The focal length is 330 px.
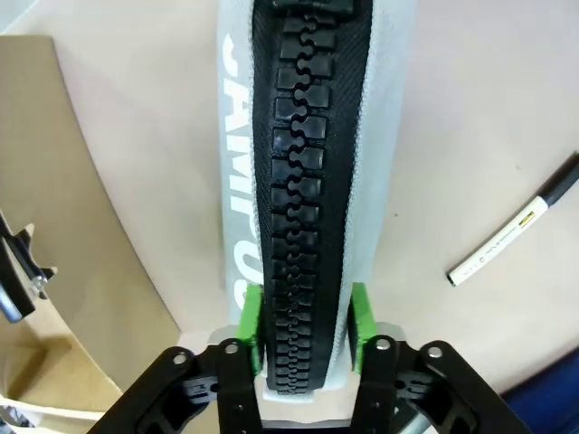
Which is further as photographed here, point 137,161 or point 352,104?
point 137,161

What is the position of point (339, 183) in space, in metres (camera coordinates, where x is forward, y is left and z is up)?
(0.091, -0.014, 0.011)

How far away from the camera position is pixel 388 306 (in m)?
0.222

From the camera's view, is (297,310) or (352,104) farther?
(297,310)

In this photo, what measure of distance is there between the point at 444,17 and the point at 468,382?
0.175 m

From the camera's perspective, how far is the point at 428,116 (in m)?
0.167

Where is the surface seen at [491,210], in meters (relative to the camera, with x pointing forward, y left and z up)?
(0.189, -0.133, 0.009)

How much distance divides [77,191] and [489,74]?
0.825 feet

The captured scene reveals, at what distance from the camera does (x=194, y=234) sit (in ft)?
0.665

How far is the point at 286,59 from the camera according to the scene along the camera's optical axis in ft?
0.266

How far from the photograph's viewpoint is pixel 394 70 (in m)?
0.152

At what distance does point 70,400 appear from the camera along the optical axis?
0.637 ft

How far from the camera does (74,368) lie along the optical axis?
23.2cm

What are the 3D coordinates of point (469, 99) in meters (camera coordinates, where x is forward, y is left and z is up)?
(0.161, -0.103, 0.071)

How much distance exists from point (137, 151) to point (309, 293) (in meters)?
0.139

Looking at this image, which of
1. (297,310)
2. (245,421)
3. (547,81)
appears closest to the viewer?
(245,421)

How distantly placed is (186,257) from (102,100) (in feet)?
0.374

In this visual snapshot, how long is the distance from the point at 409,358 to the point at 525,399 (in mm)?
298

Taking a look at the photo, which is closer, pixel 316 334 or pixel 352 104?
pixel 352 104

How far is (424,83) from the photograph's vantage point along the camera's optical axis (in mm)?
159

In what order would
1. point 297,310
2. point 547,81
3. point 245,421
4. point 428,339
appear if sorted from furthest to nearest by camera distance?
point 428,339, point 547,81, point 297,310, point 245,421

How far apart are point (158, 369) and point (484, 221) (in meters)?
0.203

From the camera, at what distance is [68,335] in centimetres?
25.5
